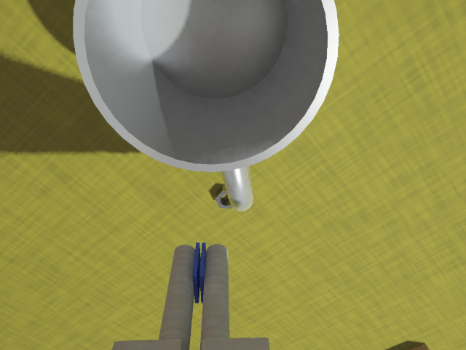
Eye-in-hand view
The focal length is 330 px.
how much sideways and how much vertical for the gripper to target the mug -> Centering the claw on the mug means moving it 0.2 cm to the right and 5.4 cm up.
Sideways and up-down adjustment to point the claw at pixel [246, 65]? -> In the plane normal to the approach direction, the tool must move to align with pixel [246, 65] by 2.1 cm to the right and 6.0 cm up.
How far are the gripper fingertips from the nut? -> The Euclidean distance from the gripper fingertips to the nut is 7.6 cm.
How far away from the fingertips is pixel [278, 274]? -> Distance from the claw tips to pixel [278, 274] is estimated at 13.0 cm.
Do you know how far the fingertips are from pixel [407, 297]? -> Pixel [407, 297] is located 21.1 cm from the end effector's fingertips.
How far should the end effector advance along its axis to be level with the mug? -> The remaining forward travel before the fingers are even with the mug is 7.1 cm.
